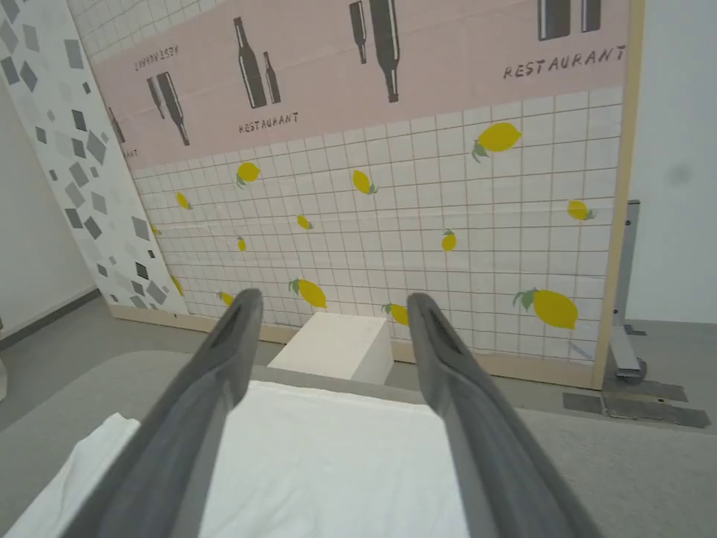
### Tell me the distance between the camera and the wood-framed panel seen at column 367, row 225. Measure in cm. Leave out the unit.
88.9

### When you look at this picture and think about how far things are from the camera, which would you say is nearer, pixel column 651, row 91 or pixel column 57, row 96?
pixel column 651, row 91

